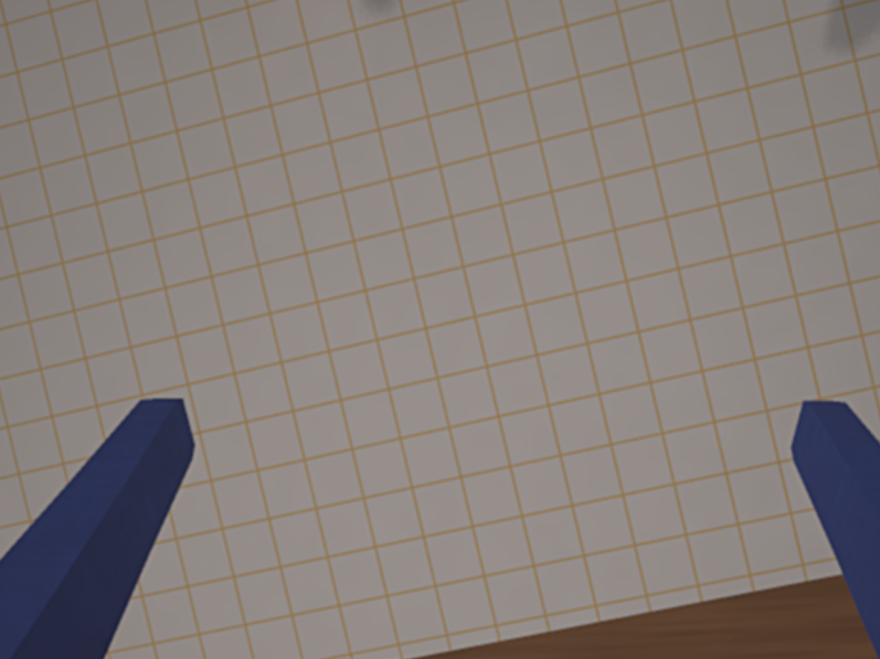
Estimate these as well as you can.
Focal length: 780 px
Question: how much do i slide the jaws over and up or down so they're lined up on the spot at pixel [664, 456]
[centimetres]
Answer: About 4.2 centimeters to the right and 5.7 centimeters down.

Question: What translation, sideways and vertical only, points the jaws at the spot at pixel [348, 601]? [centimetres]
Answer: Just 3.8 centimeters to the left and 9.4 centimeters down.

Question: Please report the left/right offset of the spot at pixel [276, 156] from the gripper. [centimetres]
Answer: Approximately 5.6 centimeters to the left.

